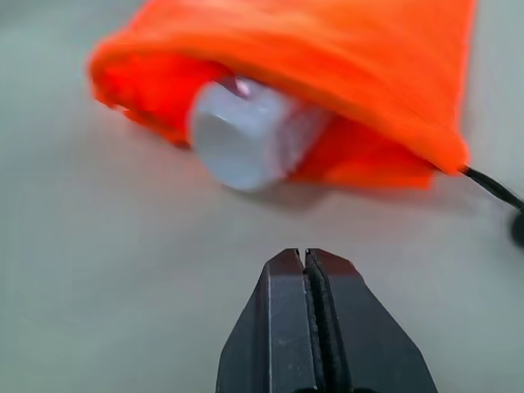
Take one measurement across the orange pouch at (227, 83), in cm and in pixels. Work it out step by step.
Physical span ≈ 13.9 cm
Opposite edges: (93, 83), (463, 83)
Span in the image = 463 - 93 = 370 px
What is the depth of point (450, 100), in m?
0.15
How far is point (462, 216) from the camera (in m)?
0.13
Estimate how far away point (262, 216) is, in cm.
13.6
